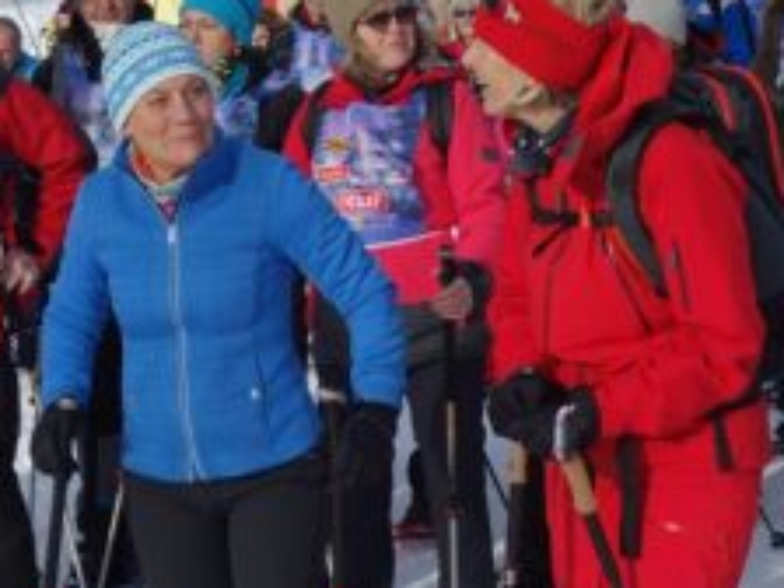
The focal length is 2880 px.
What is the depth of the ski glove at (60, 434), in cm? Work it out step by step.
Endpoints: (62, 401), (50, 476)
Actual size ≈ 12.9 cm
Size in pixels = √((62 - 50)² + (476 - 401)²) = 76 px
Depth = focal length × actual size / size in pixels = 2880 × 12.9 / 76 = 488.8 cm
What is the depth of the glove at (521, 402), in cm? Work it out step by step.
Endpoints: (487, 396), (565, 396)
Actual size ≈ 13.4 cm
Size in pixels = 565 - 487 = 78 px
Depth = focal length × actual size / size in pixels = 2880 × 13.4 / 78 = 494.8 cm
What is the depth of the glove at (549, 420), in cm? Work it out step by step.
Endpoints: (488, 414), (597, 414)
Actual size ≈ 18.2 cm
Size in pixels = 597 - 488 = 109 px
Depth = focal length × actual size / size in pixels = 2880 × 18.2 / 109 = 480.9 cm
